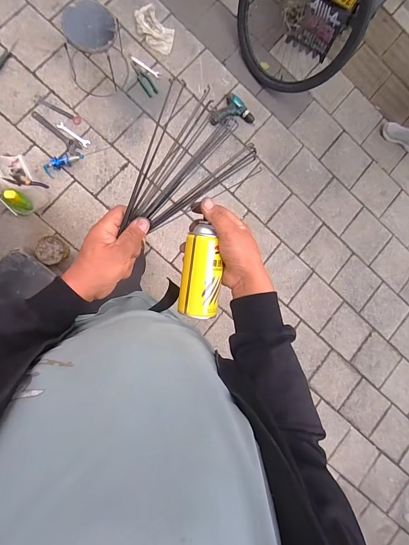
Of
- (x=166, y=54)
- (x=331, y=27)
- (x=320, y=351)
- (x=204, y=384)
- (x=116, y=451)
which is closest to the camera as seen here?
(x=116, y=451)

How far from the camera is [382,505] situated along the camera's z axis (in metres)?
1.712

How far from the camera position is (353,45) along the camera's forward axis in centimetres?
119.1

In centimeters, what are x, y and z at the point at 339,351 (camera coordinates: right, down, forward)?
(74.4, 42.9, 167.3)

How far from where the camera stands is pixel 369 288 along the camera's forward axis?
1699 mm

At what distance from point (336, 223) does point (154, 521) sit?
5.730ft

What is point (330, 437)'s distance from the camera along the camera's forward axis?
5.567 ft

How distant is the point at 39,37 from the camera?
132.8cm

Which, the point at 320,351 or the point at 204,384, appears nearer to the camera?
the point at 204,384

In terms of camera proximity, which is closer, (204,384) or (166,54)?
(204,384)

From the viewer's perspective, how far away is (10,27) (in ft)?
4.271

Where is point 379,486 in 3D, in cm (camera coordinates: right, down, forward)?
(95.5, 116.9, 170.5)

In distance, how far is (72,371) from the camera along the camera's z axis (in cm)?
24.5

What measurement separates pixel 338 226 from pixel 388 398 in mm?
1006

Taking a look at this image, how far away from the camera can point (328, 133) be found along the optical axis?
1614 millimetres

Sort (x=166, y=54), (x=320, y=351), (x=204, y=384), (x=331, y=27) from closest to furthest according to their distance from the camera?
1. (x=204, y=384)
2. (x=331, y=27)
3. (x=166, y=54)
4. (x=320, y=351)

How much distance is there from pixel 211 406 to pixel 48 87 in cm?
164.3

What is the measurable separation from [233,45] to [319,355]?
67.51 inches

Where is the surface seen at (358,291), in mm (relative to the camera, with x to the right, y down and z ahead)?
(861, 102, 1686)

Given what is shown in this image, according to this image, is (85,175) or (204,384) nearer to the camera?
(204,384)

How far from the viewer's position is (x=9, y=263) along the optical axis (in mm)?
1172

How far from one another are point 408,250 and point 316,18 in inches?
50.17

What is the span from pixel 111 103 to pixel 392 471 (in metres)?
2.480
